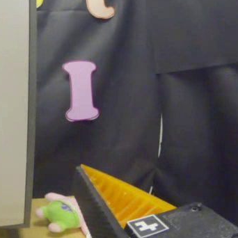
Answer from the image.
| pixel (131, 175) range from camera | 124.2 centimeters. |
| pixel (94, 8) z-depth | 109.8 centimeters. |
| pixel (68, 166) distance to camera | 109.8 centimeters. |
